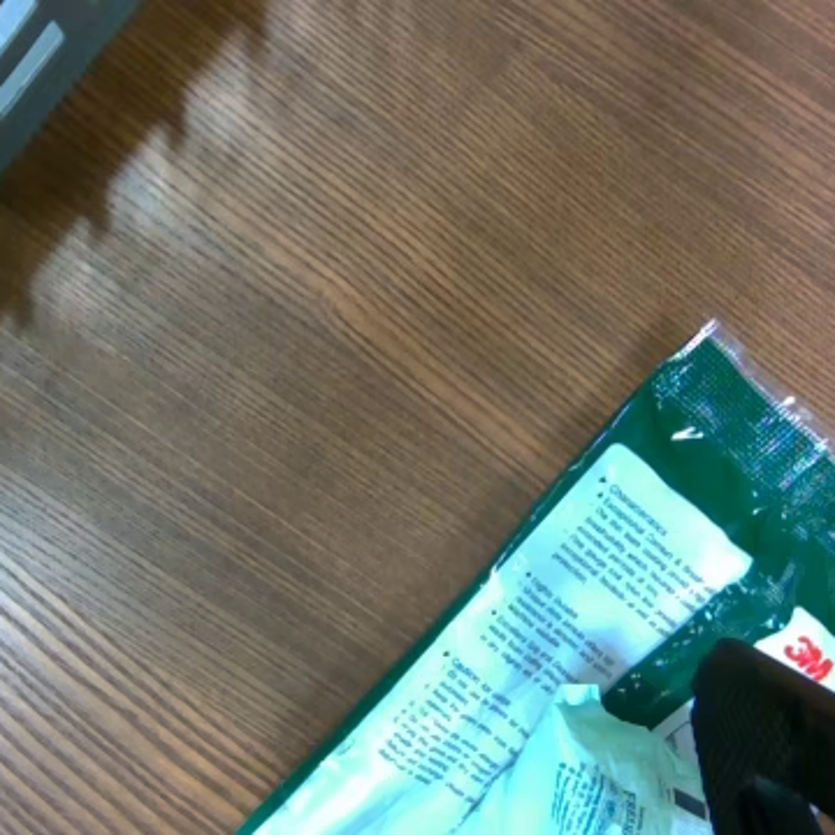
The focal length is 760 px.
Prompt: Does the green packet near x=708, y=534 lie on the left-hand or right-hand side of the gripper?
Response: Right

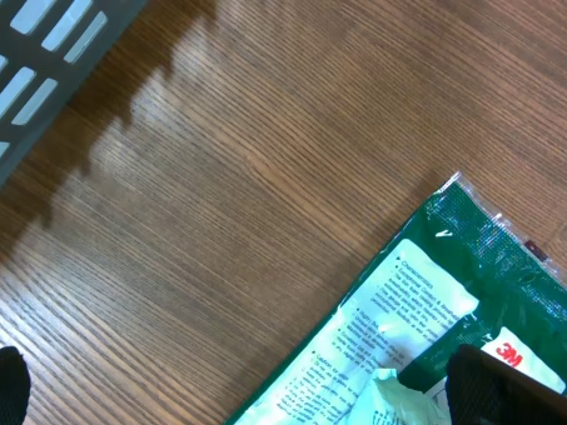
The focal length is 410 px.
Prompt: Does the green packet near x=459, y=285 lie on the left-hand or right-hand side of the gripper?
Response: Right

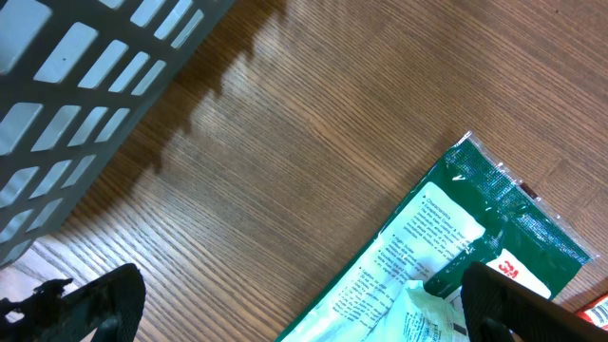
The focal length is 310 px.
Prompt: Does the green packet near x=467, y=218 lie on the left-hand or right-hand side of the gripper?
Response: Right

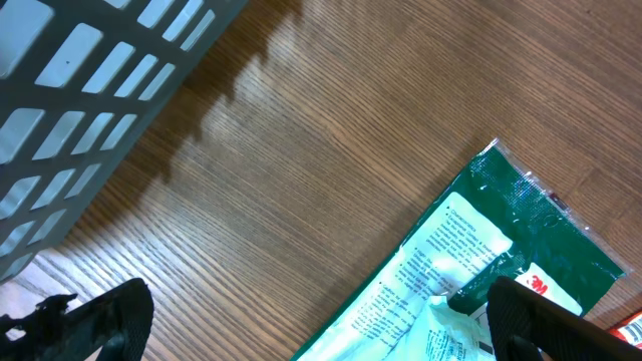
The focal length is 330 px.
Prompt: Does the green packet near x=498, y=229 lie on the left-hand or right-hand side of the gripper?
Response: Right

